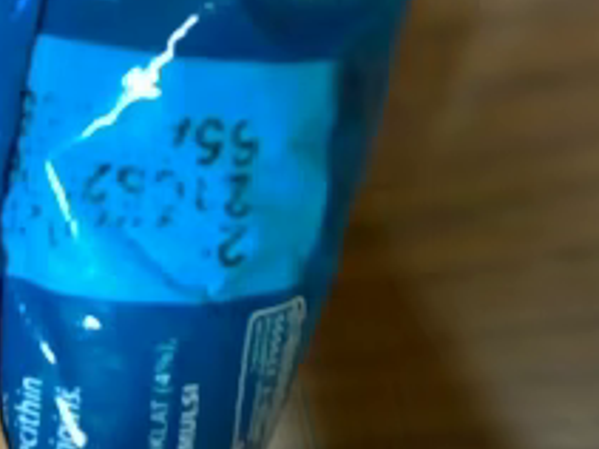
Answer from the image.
> What distance is the surface at <583, 393> from the camera at in millimetres? Just the number.
175
> Under 400 millimeters from the camera, the surface at <296, 444>?
Yes.
> Please compute the straight-line distance between the surface at <489, 169> and the surface at <572, 15>. Give it in millimetres. Just the number.
28
> Depth to the surface at <475, 174>, please. Give it in millimetres. Just the number.
167
> What's the straight distance from the surface at <475, 174> over to the surface at <387, 325> in millimetres? Just the number.
32
> camera to the surface at <489, 322> distance pls
Give it in millimetres. Just the number.
174
> Could you estimate how far the surface at <387, 325> is from the camera in millimetres? Just the number.
176
